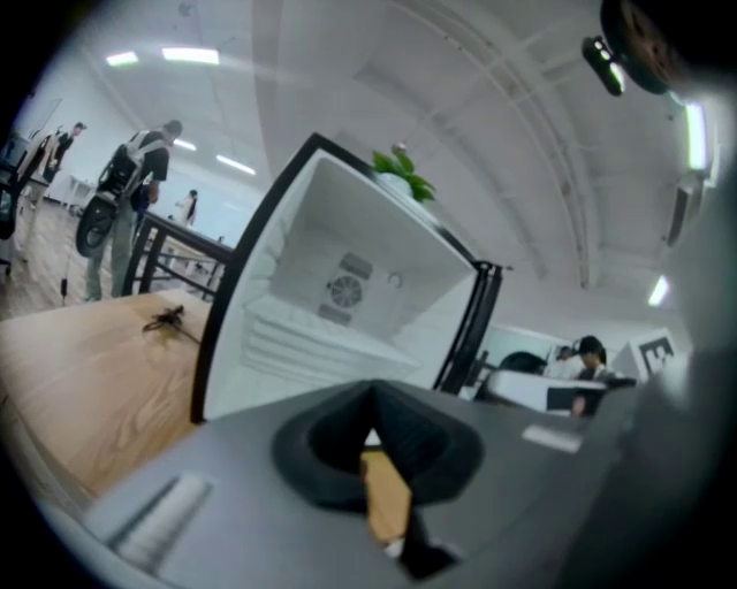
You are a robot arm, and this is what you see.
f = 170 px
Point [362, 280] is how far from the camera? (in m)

0.45m

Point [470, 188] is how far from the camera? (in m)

2.44m

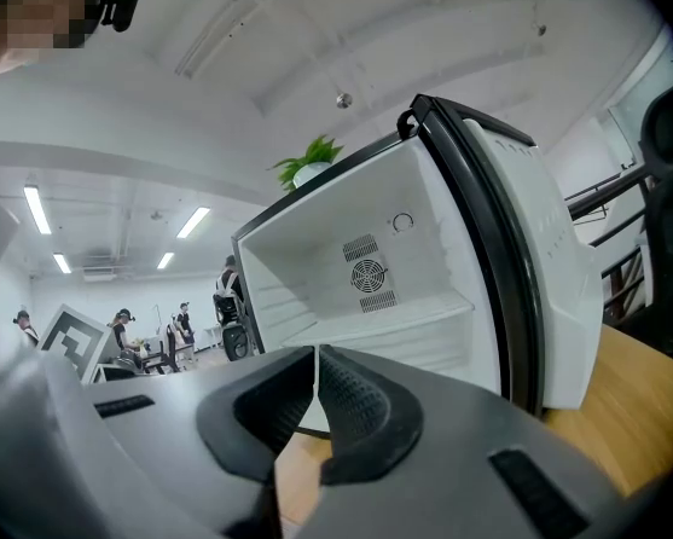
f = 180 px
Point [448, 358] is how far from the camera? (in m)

0.36m

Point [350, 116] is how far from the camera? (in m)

2.39m

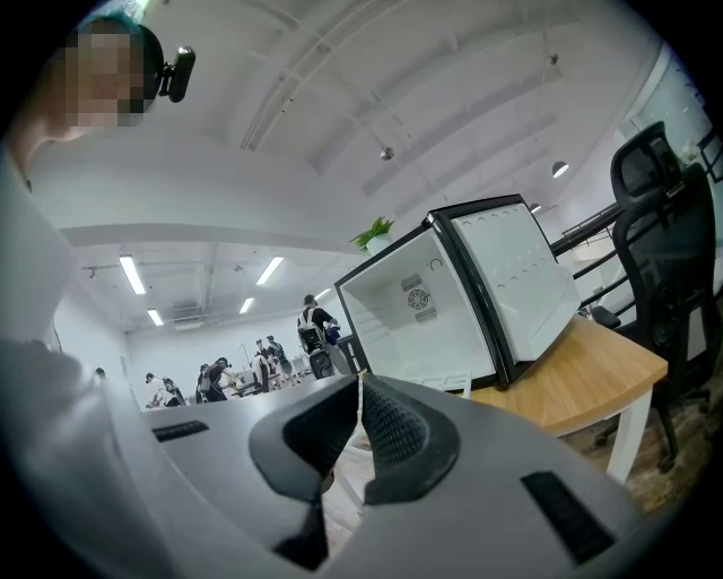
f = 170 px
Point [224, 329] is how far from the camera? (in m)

4.04m

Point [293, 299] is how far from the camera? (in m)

5.04m

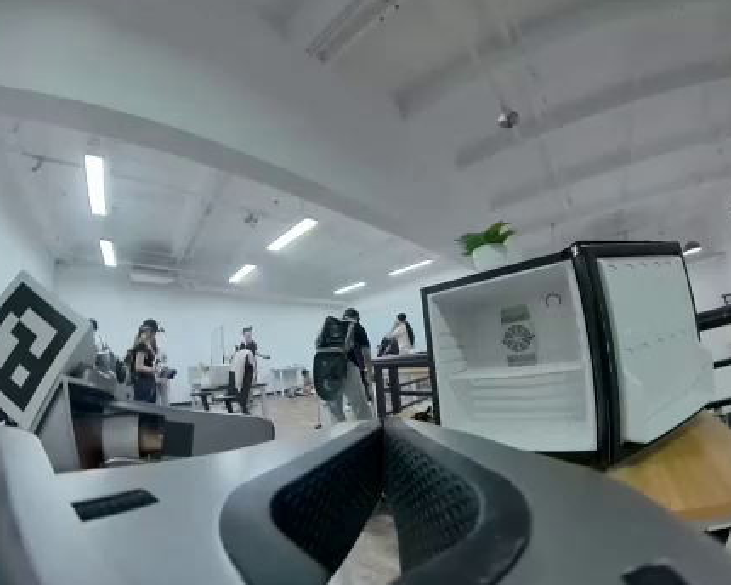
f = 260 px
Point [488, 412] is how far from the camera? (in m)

0.71m

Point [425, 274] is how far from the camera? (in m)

5.18m

